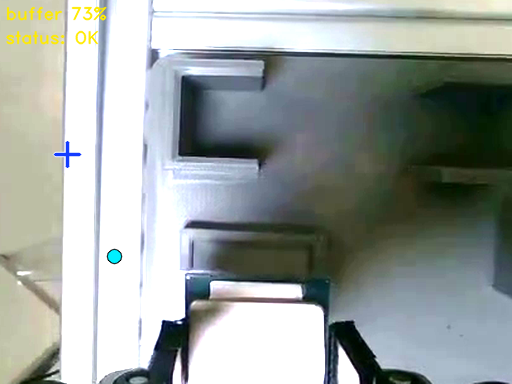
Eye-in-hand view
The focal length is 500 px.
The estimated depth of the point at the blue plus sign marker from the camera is 21 centimetres.
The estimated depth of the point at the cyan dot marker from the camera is 21 centimetres.
